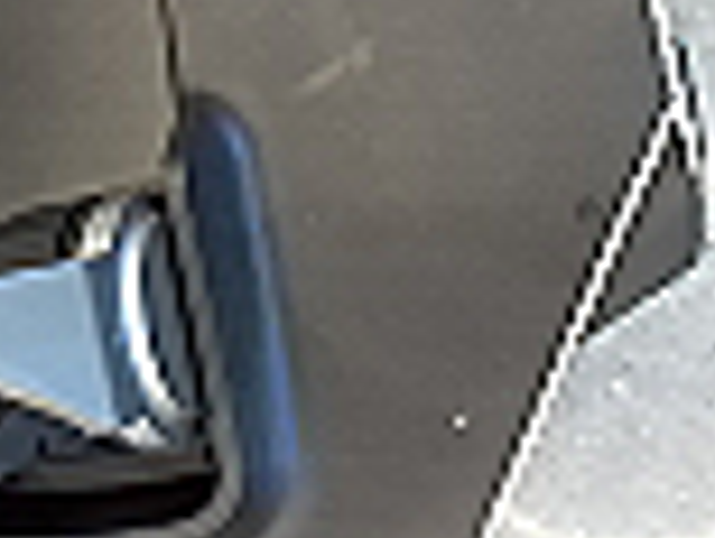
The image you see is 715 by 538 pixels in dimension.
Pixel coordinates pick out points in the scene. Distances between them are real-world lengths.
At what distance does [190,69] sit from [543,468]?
442mm

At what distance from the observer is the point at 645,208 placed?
15.87 inches

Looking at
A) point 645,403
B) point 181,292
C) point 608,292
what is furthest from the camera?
point 645,403

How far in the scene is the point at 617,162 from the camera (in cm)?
39.5

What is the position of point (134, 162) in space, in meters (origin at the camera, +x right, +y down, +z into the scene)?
(-0.128, -0.062, 0.469)

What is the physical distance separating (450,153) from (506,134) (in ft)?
0.09

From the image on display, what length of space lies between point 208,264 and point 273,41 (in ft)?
0.39

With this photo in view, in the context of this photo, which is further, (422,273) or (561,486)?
(561,486)

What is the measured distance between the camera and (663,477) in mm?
690

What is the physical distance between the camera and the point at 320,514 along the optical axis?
0.41 metres

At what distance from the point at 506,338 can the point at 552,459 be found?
33.8cm

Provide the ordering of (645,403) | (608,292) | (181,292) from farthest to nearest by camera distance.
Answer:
(645,403)
(608,292)
(181,292)

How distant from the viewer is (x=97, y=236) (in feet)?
1.19

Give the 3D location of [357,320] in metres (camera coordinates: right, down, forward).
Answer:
(-0.001, 0.024, 0.407)

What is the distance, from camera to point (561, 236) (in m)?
0.40

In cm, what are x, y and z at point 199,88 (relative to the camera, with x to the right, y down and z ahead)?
(-8.2, -9.5, 42.9)

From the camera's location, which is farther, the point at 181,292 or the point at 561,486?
the point at 561,486

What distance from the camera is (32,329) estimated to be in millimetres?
309

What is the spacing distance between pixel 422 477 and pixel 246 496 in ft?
0.27

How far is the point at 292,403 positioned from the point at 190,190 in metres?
0.12

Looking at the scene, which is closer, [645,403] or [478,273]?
[478,273]

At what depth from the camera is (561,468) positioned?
0.70 meters

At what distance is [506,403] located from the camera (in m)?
0.40
